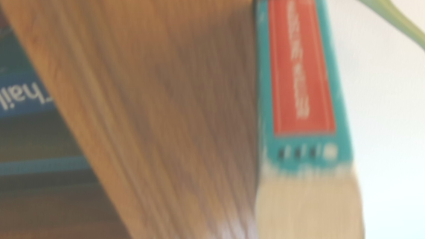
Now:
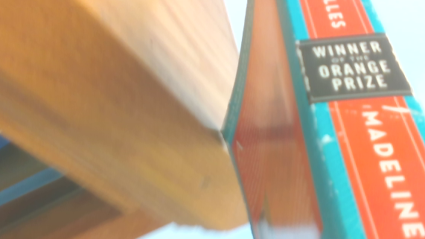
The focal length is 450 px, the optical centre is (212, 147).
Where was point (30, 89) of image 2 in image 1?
[136, 103]
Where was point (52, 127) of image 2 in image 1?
[129, 144]
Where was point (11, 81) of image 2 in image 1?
[123, 88]
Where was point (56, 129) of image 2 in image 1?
[132, 147]
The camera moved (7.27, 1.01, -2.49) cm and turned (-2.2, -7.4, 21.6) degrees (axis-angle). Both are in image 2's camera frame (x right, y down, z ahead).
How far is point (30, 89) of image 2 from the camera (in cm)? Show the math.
Same point in image 1: (136, 103)
Lens distortion: small
Without the rotation = (136, 103) rotated by (2.2, 7.4, -21.6) degrees = (179, 107)
Disparity in x = 179 - 30 = 149 px
Pixels from centre = 179 - 212 = -33 px
Depth = (focal length * move right - pixels from centre * move ahead) / disparity = (450 * 7.27 - (-33) * (-2.49)) / 149 = (3271.5 - 82.17) / 149 = 3189.33 / 149 = 21.4 cm
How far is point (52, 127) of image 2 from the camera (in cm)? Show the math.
Same point in image 1: (129, 144)
Lens distortion: small
Without the rotation = (129, 144) rotated by (2.2, 7.4, -21.6) degrees = (188, 147)
Disparity in x = 188 - 52 = 136 px
Pixels from centre = 188 - 212 = -24 px
Depth = (focal length * move right - pixels from centre * move ahead) / disparity = (450 * 7.27 - (-24) * (-2.49)) / 136 = (3271.5 - 59.76) / 136 = 3211.74 / 136 = 23.6 cm
